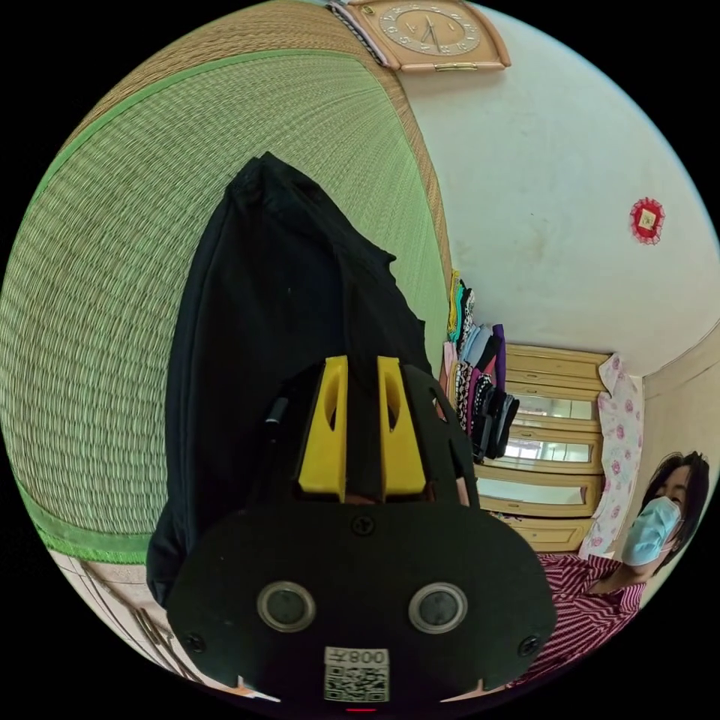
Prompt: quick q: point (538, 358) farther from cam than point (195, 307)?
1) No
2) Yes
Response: 2)

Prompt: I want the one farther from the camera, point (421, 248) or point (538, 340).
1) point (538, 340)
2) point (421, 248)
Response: 1)

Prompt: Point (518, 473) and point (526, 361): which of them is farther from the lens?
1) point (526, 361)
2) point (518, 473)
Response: 1)

